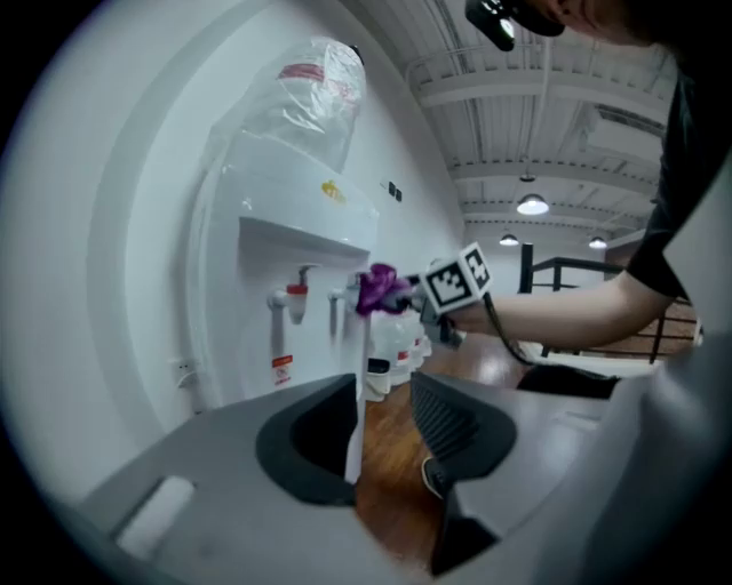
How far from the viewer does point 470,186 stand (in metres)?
3.299

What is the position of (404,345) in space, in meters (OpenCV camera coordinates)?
(0.194, 0.340, 1.015)

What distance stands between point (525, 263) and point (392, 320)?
2.130 m

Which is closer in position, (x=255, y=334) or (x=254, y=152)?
(x=254, y=152)

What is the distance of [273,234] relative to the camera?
18.4 centimetres

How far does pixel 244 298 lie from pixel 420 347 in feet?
4.203

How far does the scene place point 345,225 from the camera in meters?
0.260

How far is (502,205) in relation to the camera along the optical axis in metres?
3.642

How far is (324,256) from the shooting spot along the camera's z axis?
27.4 centimetres

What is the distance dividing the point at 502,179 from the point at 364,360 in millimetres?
3895

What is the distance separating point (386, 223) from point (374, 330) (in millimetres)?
757

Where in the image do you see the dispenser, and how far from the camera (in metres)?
(297, 229), 0.185 metres

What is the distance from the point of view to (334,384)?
3.32 inches

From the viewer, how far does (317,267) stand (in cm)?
26.5

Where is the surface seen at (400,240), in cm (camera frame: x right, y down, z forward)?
(23.9, -42.2, 141.3)

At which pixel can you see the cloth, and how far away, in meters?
(374, 288), 0.310 meters

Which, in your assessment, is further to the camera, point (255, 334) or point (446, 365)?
point (446, 365)

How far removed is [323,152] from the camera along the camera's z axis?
26.1 cm

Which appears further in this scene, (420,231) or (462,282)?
(420,231)
